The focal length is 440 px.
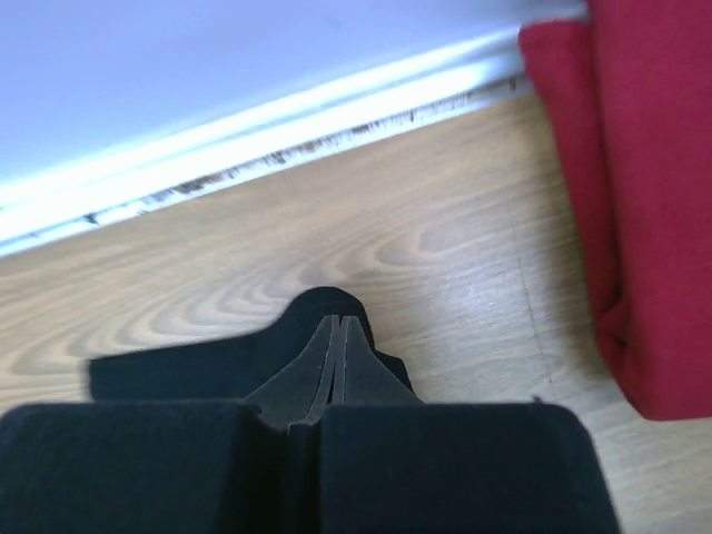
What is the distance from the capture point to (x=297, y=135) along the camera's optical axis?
0.233 meters

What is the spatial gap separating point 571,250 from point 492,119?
78mm

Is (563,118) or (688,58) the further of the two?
(563,118)

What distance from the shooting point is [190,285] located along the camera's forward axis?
236mm

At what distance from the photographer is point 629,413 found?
0.693ft

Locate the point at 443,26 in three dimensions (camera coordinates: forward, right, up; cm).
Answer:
(20.2, 3.9, 11.3)

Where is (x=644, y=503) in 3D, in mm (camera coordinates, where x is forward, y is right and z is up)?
(208, 138, -113)

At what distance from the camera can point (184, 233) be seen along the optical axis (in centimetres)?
23.8

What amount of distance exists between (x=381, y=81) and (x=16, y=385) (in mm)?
261

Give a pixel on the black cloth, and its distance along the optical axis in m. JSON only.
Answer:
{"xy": [200, 373], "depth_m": 0.231}

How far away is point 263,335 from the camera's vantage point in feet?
0.750

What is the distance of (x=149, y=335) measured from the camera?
0.236 m

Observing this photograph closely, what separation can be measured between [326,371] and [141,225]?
0.189 m

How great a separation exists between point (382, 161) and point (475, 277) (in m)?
0.077

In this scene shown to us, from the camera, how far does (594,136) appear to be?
0.560 ft

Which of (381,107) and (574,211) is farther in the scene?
(381,107)

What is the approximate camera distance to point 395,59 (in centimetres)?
22.2
